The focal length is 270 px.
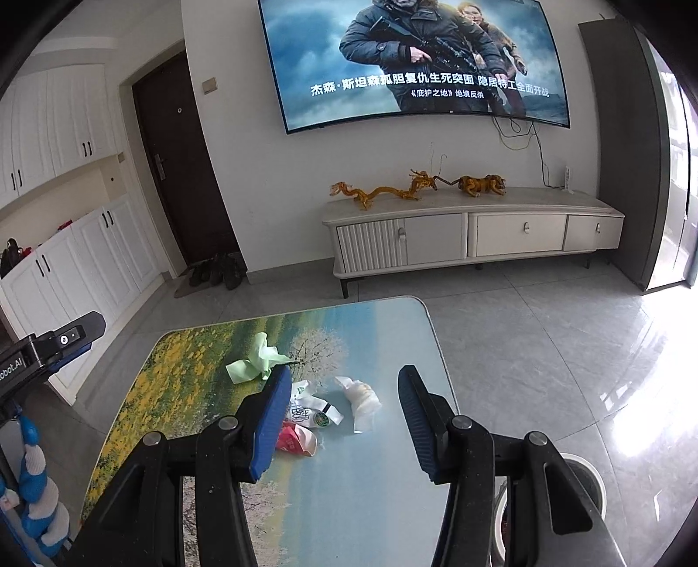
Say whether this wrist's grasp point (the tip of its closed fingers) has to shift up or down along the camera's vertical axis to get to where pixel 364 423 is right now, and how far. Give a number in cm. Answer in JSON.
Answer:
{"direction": "down", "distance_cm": 9.9}

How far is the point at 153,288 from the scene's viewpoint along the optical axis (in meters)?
1.959

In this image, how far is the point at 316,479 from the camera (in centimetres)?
24.5

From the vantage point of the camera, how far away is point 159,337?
139.6 cm

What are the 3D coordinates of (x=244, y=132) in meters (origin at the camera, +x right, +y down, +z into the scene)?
(-0.510, -0.876, 1.099)

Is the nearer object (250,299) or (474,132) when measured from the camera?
(474,132)

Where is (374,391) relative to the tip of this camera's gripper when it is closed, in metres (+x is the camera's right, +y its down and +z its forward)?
(0.037, 0.075, 0.201)

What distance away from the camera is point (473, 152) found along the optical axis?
1.106 meters

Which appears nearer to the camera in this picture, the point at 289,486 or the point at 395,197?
the point at 289,486

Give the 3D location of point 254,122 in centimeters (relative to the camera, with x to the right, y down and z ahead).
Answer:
(-45.3, -90.9, 106.9)

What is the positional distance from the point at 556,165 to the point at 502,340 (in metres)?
1.166

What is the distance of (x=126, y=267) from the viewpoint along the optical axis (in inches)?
64.14

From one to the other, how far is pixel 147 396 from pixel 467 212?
1.248 metres

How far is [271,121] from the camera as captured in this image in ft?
3.491

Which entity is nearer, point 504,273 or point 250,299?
point 504,273

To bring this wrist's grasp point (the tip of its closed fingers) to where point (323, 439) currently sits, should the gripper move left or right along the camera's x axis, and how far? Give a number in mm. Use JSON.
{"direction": "left", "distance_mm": 27}

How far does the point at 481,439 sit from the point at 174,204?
2593 mm

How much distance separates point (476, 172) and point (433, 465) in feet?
4.867

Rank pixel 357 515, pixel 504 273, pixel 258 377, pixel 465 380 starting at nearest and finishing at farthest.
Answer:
pixel 357 515, pixel 258 377, pixel 465 380, pixel 504 273

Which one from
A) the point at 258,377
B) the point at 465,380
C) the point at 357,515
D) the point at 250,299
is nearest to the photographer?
the point at 357,515

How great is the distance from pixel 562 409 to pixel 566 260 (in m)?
1.087

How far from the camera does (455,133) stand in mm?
1057

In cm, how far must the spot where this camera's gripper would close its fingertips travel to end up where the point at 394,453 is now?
18.6

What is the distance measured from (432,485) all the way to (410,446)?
0.053m

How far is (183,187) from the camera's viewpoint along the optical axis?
1.829 m

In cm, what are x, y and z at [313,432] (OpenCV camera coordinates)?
(-3.7, 15.4, 29.5)

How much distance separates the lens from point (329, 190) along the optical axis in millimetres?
1275
